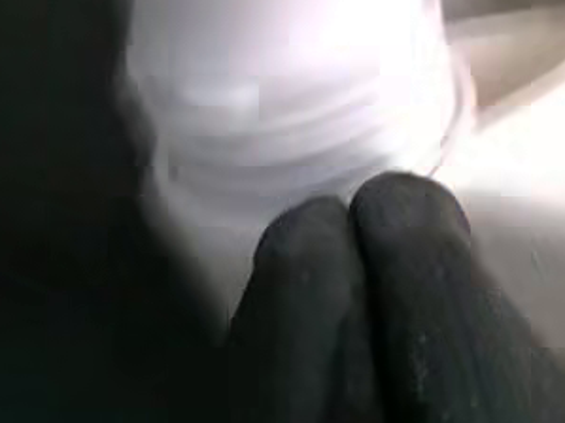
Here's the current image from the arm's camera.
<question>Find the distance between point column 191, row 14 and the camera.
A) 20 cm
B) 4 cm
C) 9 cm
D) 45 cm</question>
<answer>C</answer>
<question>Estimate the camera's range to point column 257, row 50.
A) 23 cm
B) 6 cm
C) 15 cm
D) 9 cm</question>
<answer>D</answer>
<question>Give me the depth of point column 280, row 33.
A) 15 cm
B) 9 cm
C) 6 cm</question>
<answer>B</answer>
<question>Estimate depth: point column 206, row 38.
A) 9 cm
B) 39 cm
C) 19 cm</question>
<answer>A</answer>
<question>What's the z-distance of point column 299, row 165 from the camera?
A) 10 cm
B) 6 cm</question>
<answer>A</answer>
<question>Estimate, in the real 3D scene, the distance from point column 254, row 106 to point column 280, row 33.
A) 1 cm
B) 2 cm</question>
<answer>A</answer>
